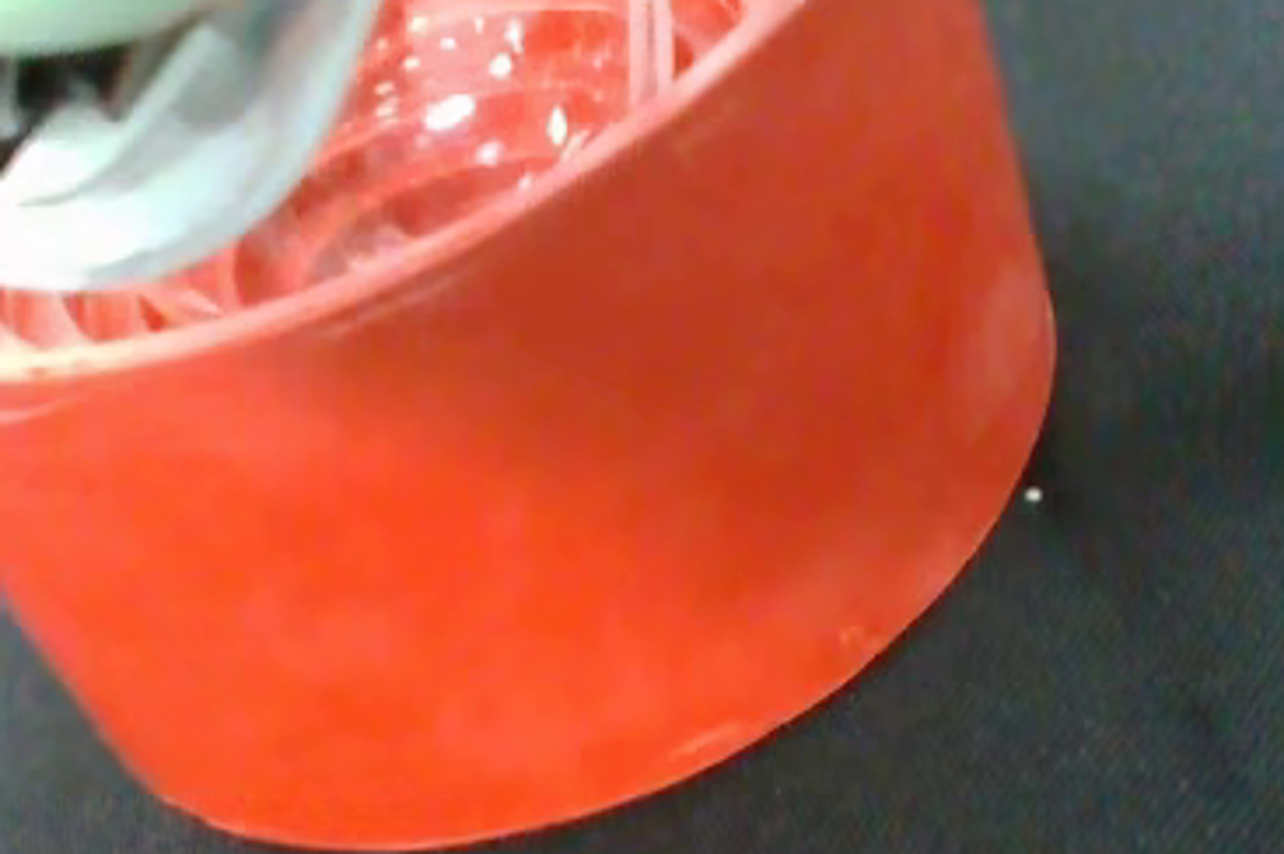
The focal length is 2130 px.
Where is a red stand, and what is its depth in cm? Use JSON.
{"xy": [470, 495], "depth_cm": 14.0}
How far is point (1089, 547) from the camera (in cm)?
16.4
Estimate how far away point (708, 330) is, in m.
0.14
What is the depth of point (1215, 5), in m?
0.20
